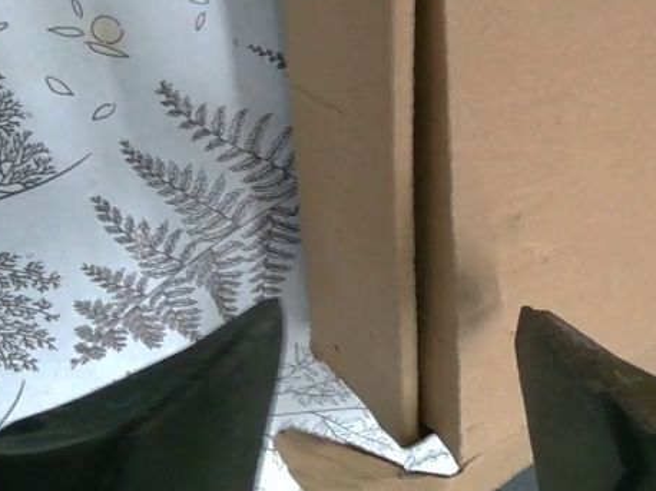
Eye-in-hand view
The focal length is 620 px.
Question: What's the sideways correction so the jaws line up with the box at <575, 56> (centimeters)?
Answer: Roughly 4.0cm to the right.

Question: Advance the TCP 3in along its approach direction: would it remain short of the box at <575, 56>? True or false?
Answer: False

